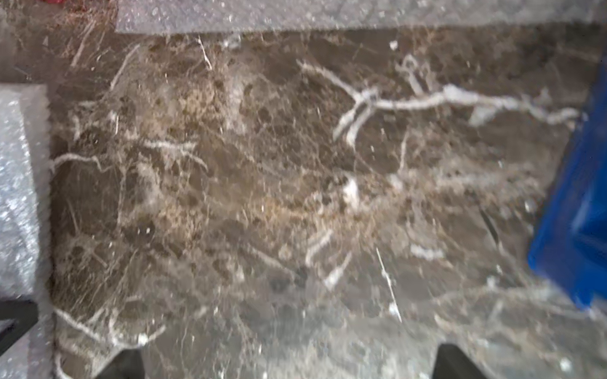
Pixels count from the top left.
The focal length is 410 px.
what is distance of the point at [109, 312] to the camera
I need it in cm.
31.4
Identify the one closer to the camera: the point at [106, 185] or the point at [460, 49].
point at [460, 49]
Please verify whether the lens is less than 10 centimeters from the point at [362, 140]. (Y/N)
N
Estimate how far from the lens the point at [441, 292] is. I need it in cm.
21.2
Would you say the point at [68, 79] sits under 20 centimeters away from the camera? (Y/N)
N
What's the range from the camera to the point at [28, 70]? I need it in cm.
35.6
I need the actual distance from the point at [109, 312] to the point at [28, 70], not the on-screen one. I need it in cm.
21.7
